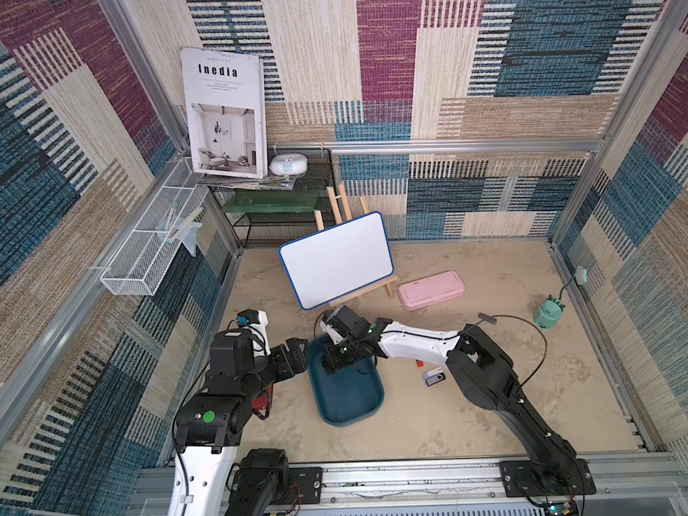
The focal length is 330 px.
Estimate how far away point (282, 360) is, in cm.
61.5
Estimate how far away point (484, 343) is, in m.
0.592
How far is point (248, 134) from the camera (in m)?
0.812
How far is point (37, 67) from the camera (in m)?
0.554
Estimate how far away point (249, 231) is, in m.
1.164
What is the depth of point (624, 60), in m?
0.816
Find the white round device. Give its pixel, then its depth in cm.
(285, 164), 88.8 cm
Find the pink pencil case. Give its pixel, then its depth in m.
(434, 289), 1.070 m
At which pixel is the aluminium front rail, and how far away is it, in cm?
(448, 494), 74.3 cm
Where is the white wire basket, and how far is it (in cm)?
(138, 267), 71.5 cm
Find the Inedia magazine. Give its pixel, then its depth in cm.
(226, 90), 77.2 cm
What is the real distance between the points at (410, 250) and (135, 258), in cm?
80.7
